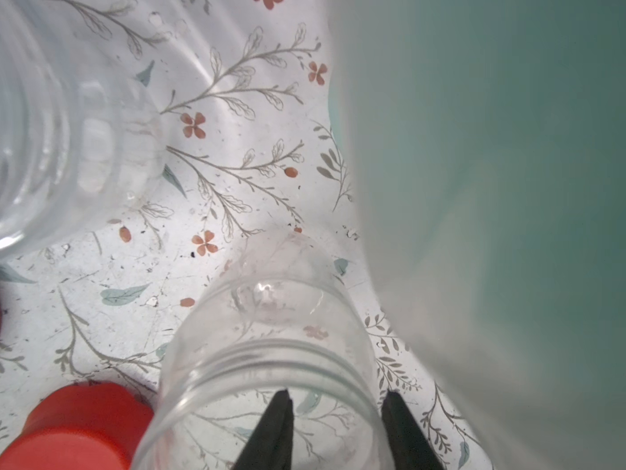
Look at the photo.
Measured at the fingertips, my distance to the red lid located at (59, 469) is 6.6 in.
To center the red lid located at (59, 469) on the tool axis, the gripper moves 5.7 in to the left and 3.2 in down.
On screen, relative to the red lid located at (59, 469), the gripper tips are higher.
